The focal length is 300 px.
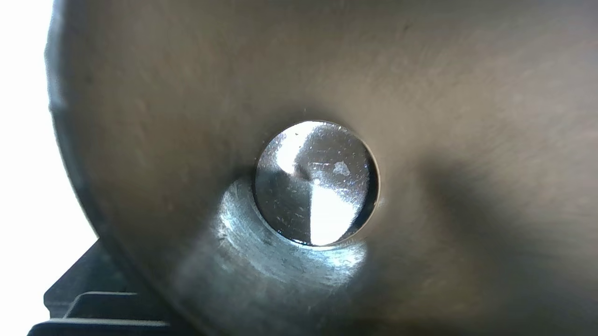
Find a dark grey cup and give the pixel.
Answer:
(420, 93)

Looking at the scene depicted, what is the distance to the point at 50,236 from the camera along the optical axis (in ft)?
0.42

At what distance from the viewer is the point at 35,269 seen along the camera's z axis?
0.13 metres

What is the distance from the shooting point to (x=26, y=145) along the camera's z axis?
0.14m

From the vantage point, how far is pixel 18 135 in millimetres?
135

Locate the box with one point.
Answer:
[93,303]
